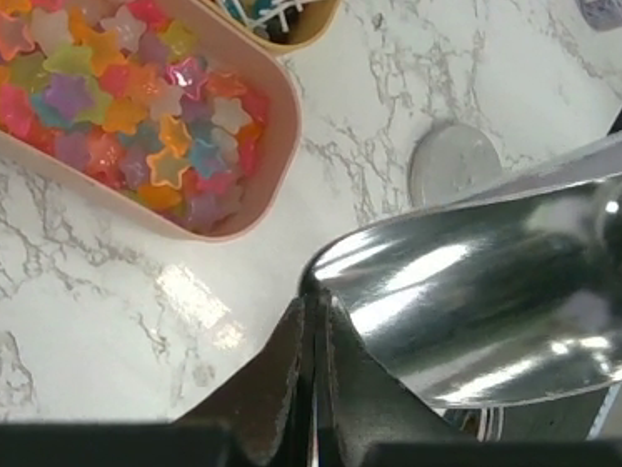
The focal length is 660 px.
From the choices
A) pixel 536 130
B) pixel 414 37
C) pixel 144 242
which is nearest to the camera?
pixel 144 242

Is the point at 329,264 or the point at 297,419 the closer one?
the point at 297,419

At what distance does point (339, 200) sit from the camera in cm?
40.5

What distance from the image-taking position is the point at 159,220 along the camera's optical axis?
29.5 cm

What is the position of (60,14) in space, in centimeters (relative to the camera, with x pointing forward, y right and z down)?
(28.8, -11.0, -9.7)

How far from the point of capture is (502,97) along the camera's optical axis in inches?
19.45

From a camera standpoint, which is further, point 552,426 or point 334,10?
point 552,426

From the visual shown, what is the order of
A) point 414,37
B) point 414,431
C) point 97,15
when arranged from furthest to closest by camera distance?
point 414,37
point 97,15
point 414,431

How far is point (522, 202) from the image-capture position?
158 millimetres

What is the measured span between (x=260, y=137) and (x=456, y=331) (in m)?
0.21

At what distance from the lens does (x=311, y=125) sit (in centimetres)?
39.2

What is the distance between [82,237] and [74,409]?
82 millimetres

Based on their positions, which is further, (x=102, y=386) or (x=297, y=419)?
(x=102, y=386)

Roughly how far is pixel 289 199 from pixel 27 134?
0.496 feet

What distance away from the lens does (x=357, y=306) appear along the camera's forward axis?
159 mm

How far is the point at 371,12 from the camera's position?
41.9 cm

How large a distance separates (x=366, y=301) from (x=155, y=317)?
20.2 centimetres

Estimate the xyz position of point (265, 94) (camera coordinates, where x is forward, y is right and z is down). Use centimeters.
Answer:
(34.6, -2.4, -7.4)

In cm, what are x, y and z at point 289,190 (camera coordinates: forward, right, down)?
(38.3, -1.3, -2.5)

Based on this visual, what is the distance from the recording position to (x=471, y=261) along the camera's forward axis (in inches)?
6.37

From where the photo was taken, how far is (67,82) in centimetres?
28.9

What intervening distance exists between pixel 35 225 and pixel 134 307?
0.204 feet

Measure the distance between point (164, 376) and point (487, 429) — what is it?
0.830ft
